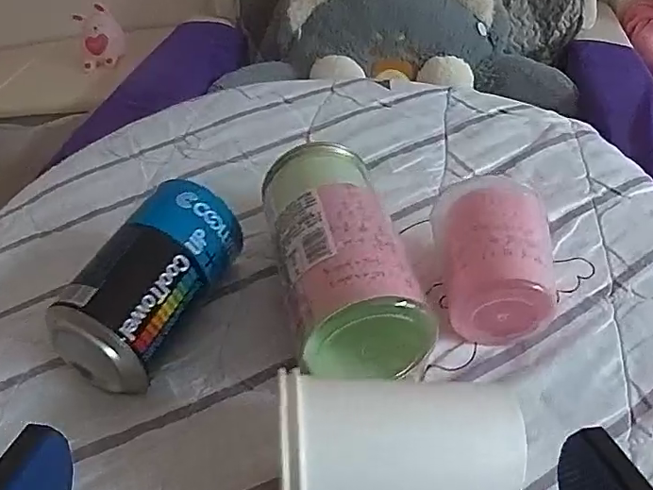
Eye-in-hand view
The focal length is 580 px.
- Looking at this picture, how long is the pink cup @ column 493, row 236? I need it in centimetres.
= 8.8
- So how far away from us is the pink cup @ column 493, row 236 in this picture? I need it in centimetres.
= 28.0
